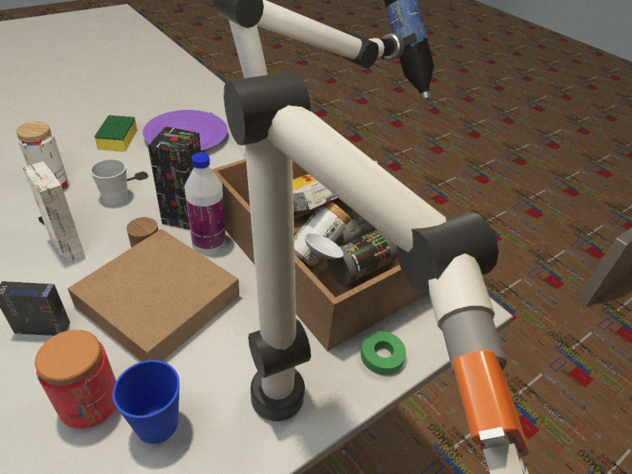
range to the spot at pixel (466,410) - 33.7 centimeters
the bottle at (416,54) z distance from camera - 139.1 centimeters
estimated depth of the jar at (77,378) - 62.4 centimeters
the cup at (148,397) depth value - 71.2 centimeters
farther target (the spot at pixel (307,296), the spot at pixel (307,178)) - the spot at pixel (307,178)
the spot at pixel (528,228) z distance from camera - 259.2 centimeters
